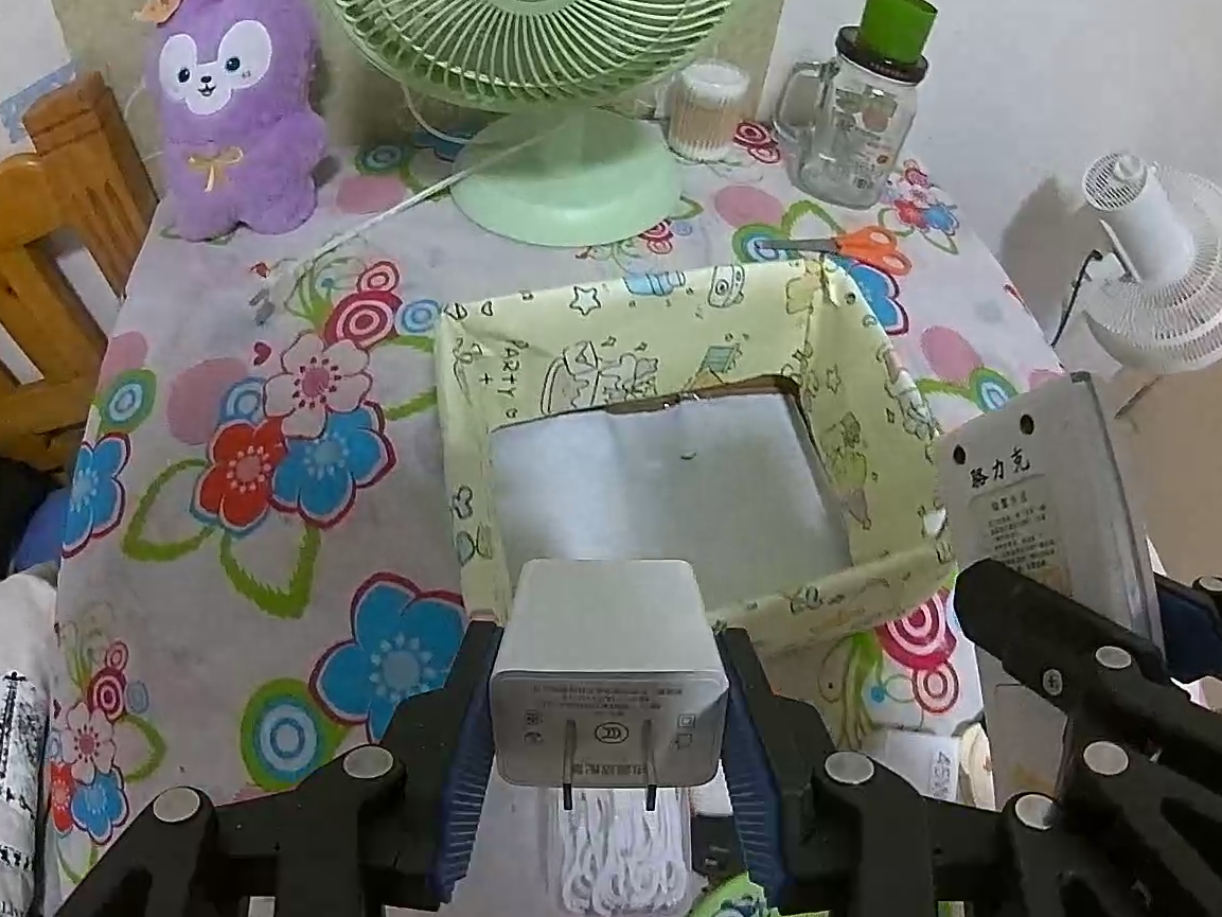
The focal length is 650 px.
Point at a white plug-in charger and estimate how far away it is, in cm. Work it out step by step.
Location: (606, 666)
Opposite edges: (492, 674), (724, 674)
Apparent span = 724 − 492 = 232 px
Real span ≈ 3.8 cm
Depth = focal length × real span / apparent span = 650 × 3.8 / 232 = 10.6 cm
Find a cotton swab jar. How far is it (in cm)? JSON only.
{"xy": [707, 109], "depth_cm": 45.1}
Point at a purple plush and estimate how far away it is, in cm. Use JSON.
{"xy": [235, 93], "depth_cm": 33.1}
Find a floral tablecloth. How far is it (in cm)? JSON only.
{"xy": [225, 496], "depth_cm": 31.8}
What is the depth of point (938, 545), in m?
0.222
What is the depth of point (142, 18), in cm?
29.3
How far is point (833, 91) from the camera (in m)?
0.404
